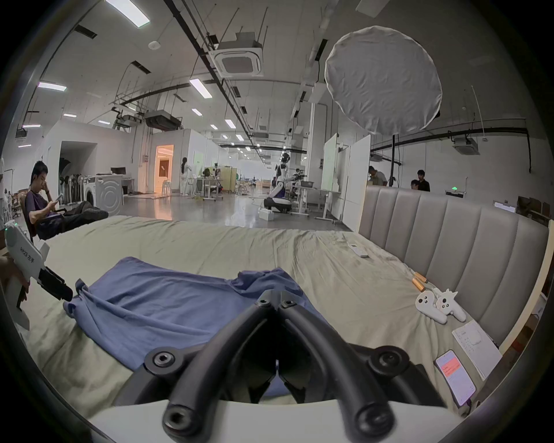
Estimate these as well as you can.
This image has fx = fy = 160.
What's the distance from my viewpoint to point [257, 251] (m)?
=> 0.69
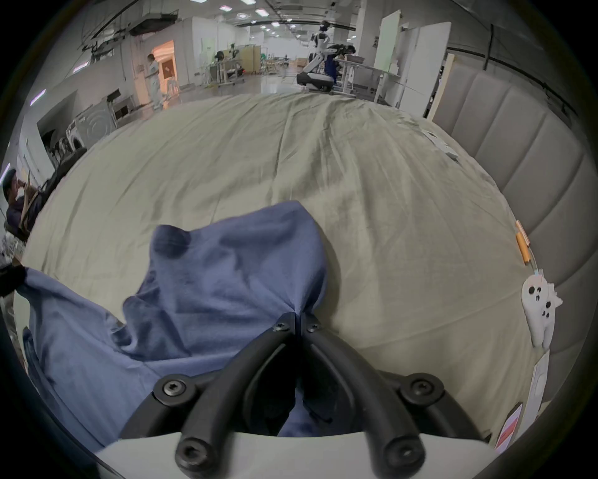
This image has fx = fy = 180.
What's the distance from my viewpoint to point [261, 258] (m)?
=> 0.14
